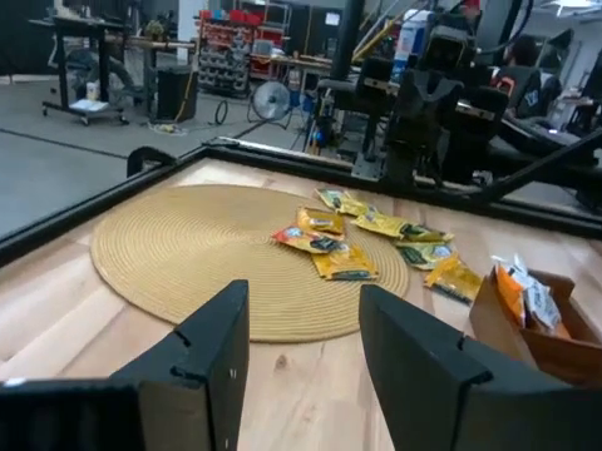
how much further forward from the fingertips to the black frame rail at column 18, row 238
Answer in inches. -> 9.2 inches
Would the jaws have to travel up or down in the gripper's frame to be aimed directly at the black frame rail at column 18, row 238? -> down
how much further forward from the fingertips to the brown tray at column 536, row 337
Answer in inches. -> 6.1 inches
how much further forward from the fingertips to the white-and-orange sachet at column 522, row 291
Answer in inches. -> 7.3 inches
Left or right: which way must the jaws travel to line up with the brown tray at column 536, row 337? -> right
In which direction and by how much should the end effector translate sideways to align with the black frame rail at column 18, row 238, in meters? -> left by 0.236 meters
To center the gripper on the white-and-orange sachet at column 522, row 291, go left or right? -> right
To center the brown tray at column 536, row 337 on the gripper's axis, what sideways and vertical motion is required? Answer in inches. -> right by 7.2 inches, down by 4.7 inches
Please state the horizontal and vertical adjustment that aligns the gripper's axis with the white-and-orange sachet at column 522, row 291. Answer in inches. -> right by 7.3 inches, down by 3.9 inches
